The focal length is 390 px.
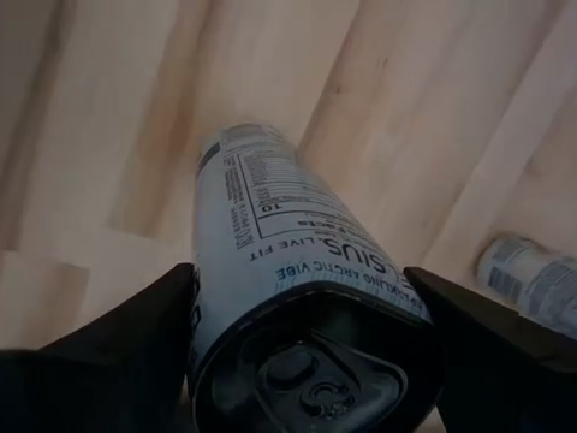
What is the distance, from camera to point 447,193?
298mm

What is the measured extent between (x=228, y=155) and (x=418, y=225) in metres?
0.197

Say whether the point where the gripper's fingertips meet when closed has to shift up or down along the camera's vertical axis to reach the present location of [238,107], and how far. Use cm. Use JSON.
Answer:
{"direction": "up", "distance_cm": 8.4}

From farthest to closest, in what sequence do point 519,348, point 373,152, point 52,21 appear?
1. point 373,152
2. point 52,21
3. point 519,348

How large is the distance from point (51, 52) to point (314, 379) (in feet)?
0.655

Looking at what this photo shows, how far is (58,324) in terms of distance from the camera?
0.771 feet

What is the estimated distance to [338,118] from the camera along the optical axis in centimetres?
24.9

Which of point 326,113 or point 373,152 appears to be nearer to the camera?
point 326,113

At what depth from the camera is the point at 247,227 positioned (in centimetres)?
9.5

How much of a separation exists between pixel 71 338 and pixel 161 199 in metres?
0.177

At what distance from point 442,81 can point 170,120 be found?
18.0cm

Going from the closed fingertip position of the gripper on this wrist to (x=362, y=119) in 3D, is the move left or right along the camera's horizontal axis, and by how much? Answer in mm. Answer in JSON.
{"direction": "right", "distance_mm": 41}

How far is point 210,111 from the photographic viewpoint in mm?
222

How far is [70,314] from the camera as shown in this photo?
23.5 cm

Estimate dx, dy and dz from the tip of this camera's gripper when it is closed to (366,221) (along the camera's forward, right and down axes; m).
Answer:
(0.174, 0.049, -0.016)

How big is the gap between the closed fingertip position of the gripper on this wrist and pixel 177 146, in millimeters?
147

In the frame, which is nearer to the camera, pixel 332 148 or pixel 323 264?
pixel 323 264

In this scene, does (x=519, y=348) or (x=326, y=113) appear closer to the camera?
(x=519, y=348)

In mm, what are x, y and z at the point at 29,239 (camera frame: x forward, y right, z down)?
(213, -146, 13)

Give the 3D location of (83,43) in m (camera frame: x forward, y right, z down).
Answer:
(0.191, -0.103, -0.087)

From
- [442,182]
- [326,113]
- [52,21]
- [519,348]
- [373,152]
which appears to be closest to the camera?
[519,348]

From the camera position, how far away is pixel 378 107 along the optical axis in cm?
25.5

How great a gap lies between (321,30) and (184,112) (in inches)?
3.65

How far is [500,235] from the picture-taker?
33.1 centimetres

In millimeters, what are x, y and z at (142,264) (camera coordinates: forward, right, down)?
(239, -91, 30)

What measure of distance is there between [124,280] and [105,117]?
100mm

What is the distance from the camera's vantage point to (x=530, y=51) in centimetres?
27.8
